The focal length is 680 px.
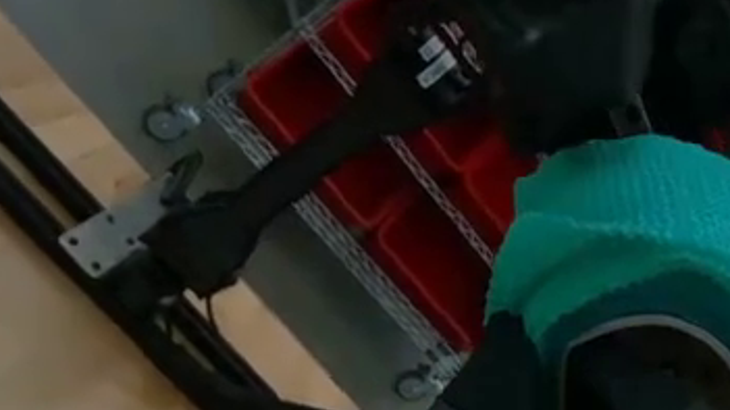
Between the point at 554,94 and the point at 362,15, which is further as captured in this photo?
the point at 362,15

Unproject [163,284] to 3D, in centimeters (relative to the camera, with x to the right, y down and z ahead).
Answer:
(-19.0, 7.7, 68.9)

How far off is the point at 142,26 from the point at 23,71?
1716mm

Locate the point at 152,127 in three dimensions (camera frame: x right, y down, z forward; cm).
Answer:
(-59.8, -22.0, 208.7)

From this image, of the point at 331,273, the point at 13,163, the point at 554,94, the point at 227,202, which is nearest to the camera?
the point at 554,94

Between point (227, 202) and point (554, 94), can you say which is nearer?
point (554, 94)

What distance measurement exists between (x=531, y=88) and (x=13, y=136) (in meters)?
0.69

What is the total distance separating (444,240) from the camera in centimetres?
229.9

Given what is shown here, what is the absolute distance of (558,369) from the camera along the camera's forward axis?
0.09 metres

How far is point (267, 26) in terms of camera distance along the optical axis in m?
3.08

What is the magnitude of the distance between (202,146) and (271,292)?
48.9 centimetres

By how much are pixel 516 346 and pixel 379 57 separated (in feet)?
1.59

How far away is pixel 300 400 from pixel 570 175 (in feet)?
2.48

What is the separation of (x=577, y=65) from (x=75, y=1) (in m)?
2.35

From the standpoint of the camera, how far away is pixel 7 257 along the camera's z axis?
66.1cm

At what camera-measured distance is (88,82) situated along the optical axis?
2058mm

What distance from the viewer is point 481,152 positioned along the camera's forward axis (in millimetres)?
2154

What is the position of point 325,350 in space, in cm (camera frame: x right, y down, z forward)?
(-11.3, 45.2, 212.5)

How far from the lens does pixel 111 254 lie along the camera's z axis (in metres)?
0.71

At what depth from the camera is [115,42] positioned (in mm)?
2244

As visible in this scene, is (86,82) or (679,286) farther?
(86,82)

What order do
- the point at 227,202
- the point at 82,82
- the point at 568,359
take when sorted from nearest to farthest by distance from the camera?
the point at 568,359
the point at 227,202
the point at 82,82

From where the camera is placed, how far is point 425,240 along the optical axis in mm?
2241
